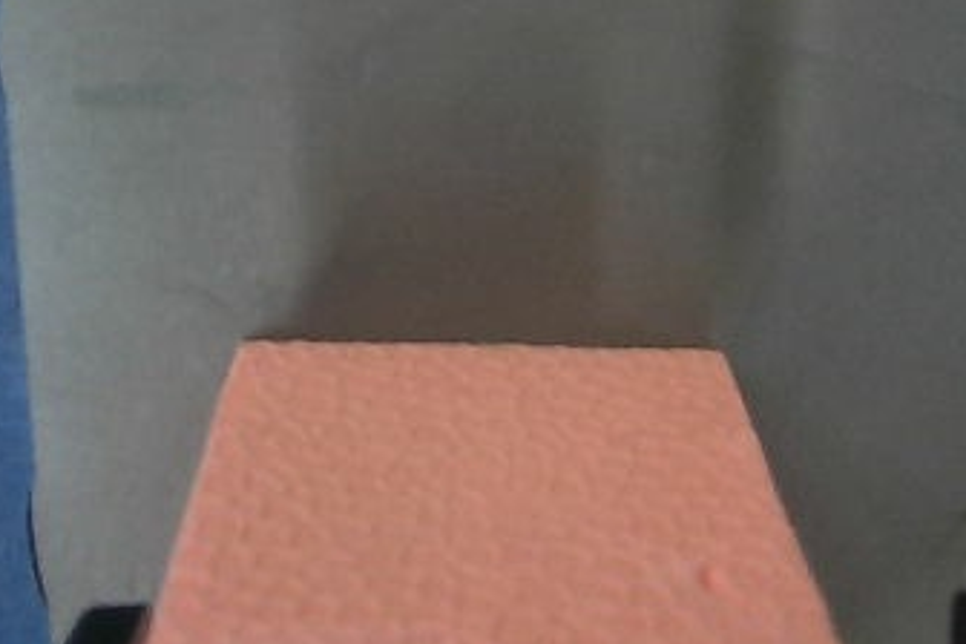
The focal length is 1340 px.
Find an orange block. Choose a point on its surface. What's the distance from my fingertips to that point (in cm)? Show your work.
Where the fingertips would meet: pixel (545, 632), depth ≈ 16.0 cm
Orange block: pixel (493, 593), depth ≈ 11.5 cm
Ahead = object depth - fingertip depth = 11.5 - 16.0 = -4.5 cm
Right of the fingertips ≈ -0.8 cm
Down from the fingertips ≈ -2.0 cm
Distance = √(ahead² + right² + down²) = √((-4.5)² + (-0.8)² + (-2.0)²) = 5.0 cm
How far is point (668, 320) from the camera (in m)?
0.163
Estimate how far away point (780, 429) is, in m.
0.168
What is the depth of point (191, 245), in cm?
16.1
